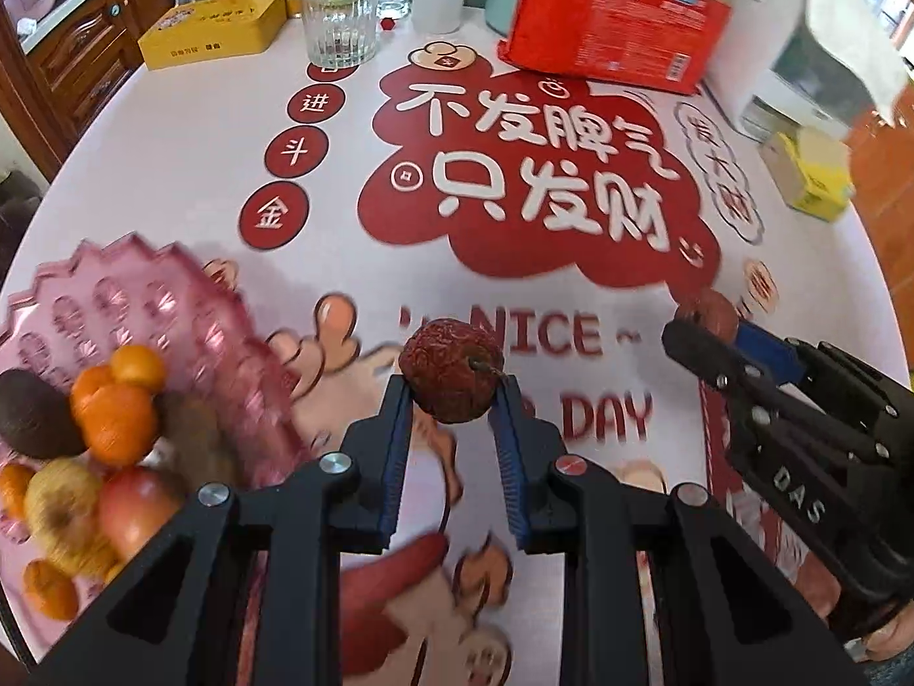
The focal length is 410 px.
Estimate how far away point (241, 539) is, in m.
0.059
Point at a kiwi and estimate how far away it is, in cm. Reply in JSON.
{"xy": [192, 433], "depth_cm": 16.3}
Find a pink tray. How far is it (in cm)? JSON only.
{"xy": [140, 288], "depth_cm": 19.2}
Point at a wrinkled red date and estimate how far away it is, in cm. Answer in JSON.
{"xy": [450, 380], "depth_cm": 11.4}
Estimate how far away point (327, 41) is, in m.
0.352
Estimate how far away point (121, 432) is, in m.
0.143
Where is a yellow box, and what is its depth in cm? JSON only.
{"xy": [215, 29], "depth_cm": 34.5}
